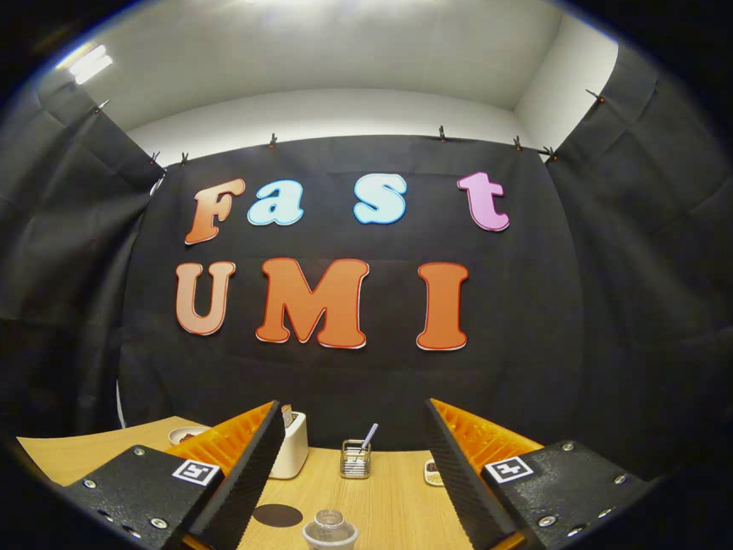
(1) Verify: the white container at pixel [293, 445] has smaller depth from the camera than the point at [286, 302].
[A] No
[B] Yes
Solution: [B] Yes
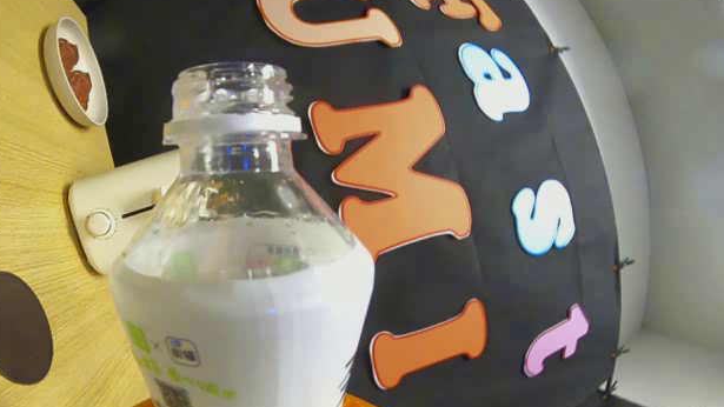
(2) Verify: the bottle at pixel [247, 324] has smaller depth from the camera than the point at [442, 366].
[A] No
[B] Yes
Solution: [B] Yes
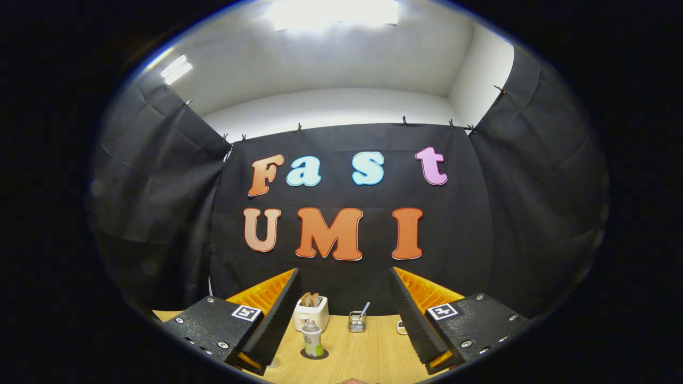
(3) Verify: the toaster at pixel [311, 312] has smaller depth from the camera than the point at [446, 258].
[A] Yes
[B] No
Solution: [A] Yes
